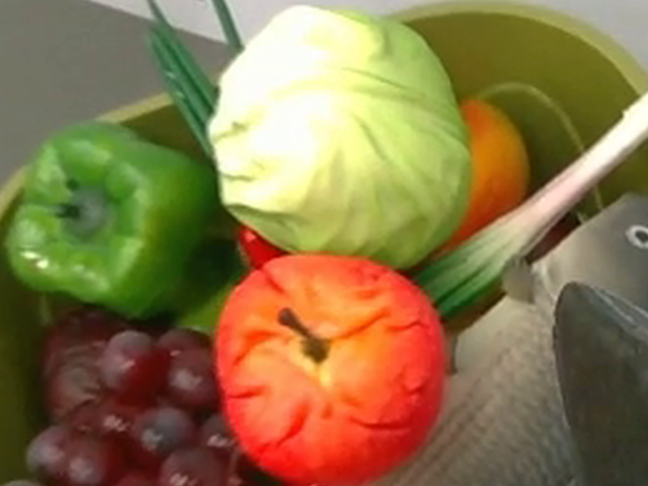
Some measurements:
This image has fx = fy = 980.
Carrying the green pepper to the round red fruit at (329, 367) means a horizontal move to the right in the frame.
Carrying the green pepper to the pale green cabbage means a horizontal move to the right in the frame.
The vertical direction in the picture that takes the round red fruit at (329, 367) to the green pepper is up.
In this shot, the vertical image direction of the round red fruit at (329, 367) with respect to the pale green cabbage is down.
